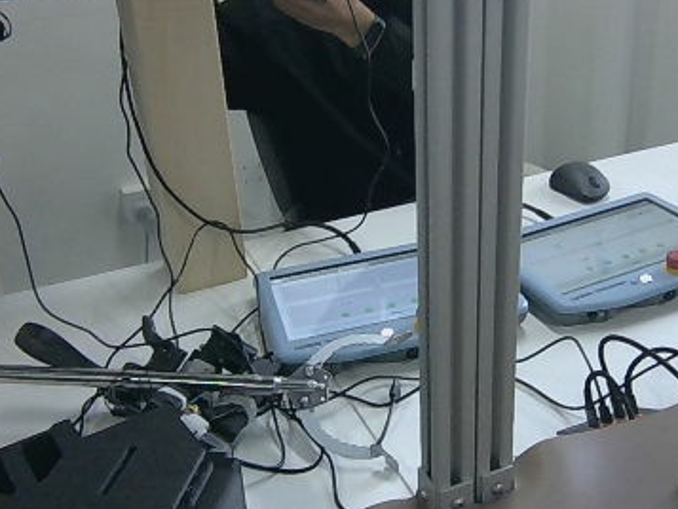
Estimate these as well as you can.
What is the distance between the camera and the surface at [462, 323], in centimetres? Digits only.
56.7

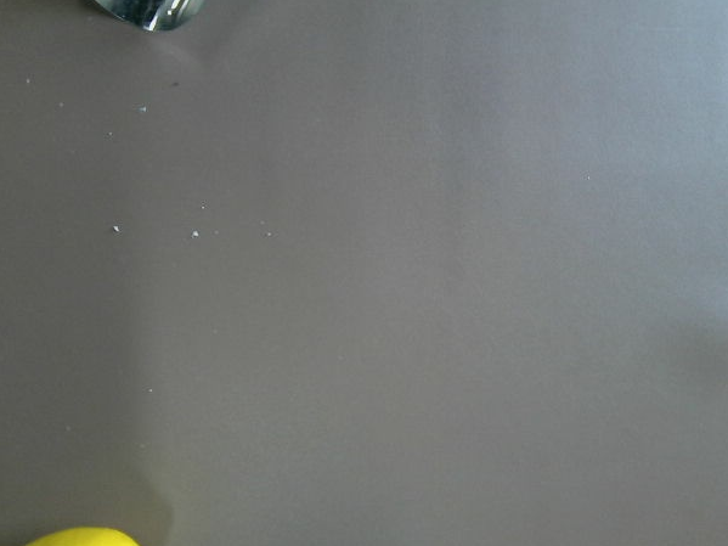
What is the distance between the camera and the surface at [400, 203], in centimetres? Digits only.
30.9

